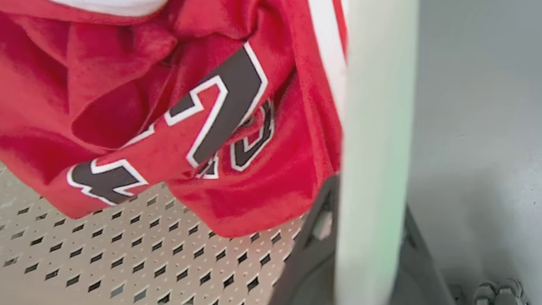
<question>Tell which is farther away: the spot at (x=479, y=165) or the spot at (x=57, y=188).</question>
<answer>The spot at (x=479, y=165).</answer>
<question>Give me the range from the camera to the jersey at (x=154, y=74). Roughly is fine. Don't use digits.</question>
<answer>Two hundred twenty millimetres.</answer>
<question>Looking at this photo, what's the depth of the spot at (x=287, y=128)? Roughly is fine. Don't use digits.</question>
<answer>Two hundred nineteen millimetres.</answer>
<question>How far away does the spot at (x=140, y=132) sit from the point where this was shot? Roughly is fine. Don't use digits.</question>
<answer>Two hundred seventeen millimetres.</answer>
